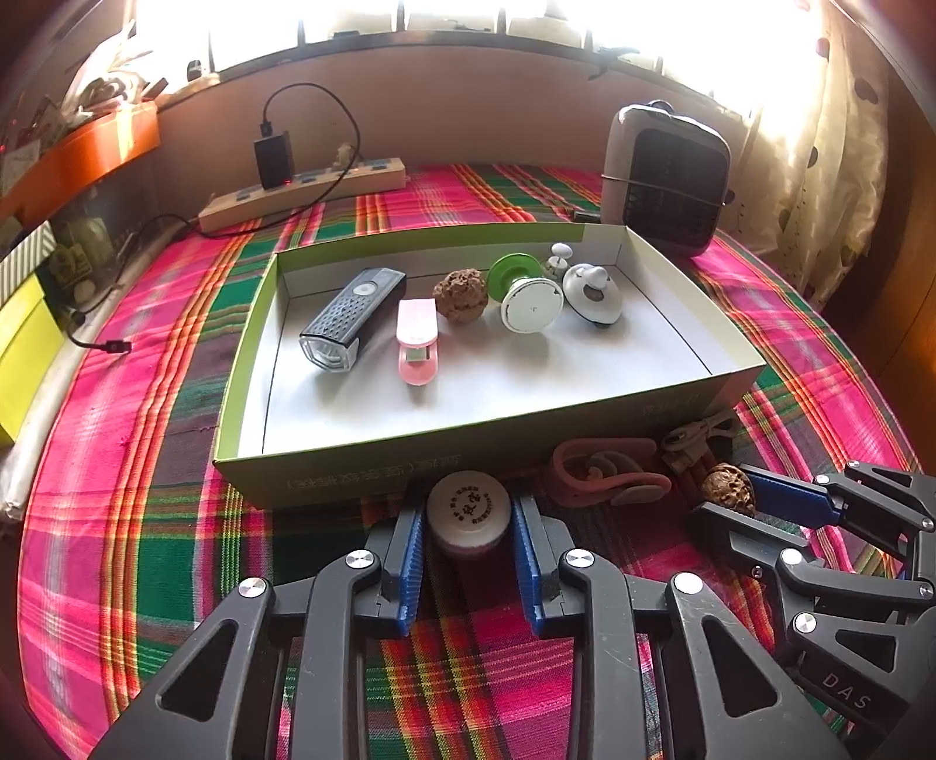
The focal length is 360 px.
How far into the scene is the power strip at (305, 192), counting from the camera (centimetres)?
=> ~32.1 centimetres.
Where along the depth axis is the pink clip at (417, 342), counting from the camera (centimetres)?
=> ~14.1 centimetres.
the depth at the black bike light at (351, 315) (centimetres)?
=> ~15.7 centimetres.
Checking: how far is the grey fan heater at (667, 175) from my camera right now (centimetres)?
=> ~21.8 centimetres.
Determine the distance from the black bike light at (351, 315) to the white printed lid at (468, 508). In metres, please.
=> ~0.103 metres.
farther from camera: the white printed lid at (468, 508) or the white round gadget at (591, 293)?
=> The white round gadget.
